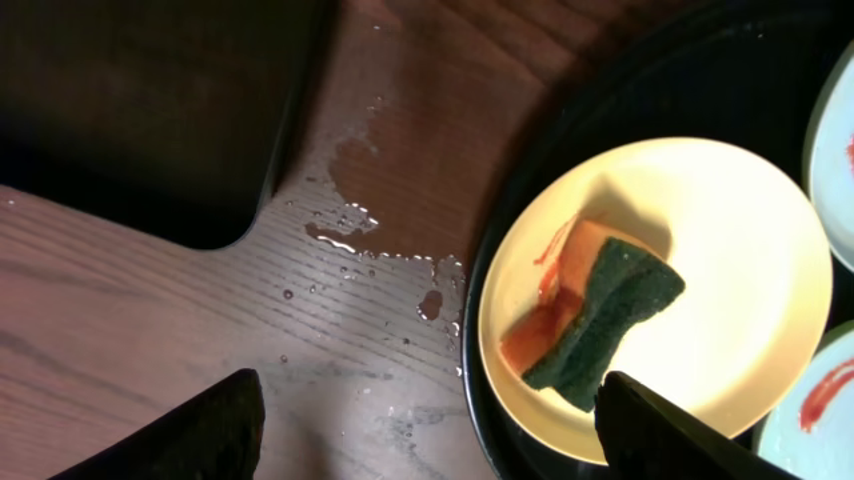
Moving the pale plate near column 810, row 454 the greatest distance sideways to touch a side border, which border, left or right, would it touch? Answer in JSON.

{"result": "left"}

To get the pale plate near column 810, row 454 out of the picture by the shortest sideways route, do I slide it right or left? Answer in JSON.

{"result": "right"}

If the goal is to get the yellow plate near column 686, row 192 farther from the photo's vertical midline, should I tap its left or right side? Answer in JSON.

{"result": "left"}

